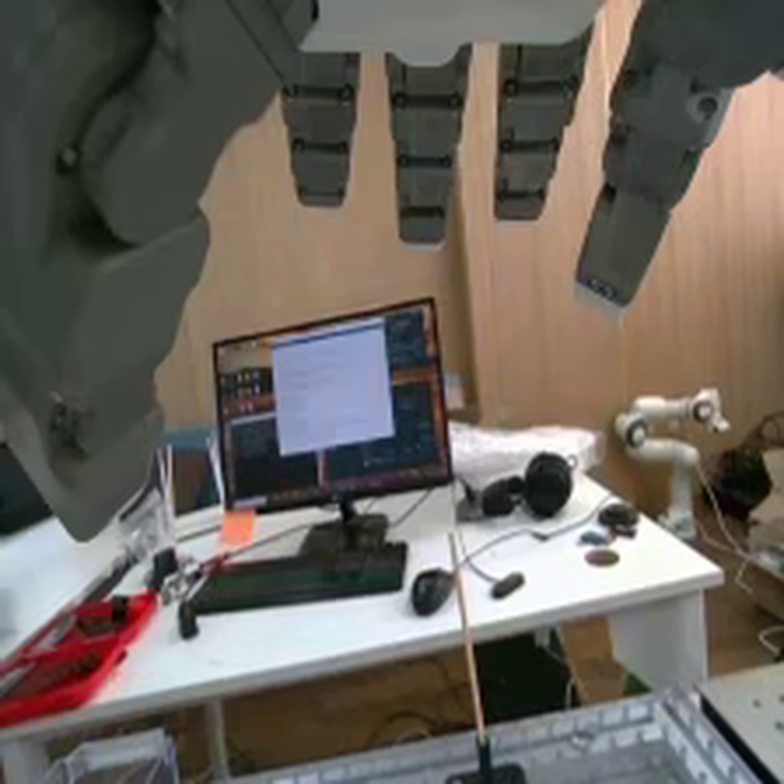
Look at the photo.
Prompt: After rotating the image 180 degrees, would the mouse be shown lower than the monitor?
[a] no [b] yes
Response: a

Prompt: With pixel rows counted downward from the top edge, which has the larger row number, the monitor or the mouse?
[a] the monitor [b] the mouse
Response: b

